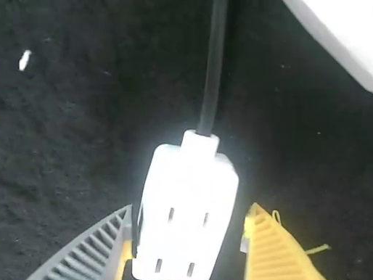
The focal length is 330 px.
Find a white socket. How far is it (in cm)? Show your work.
Position in the image: (186, 182)
Opposite edges: (141, 200), (230, 218)
Span in the image = √((230 − 141)² + (218 − 200)²) = 91 px
True span ≈ 3.1 cm
Distance = focal length × true span ÷ span in the image = 330 × 3.1 ÷ 91 = 11.2 cm
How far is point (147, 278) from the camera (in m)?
0.12
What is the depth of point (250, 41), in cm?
10.4
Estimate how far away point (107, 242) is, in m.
0.10
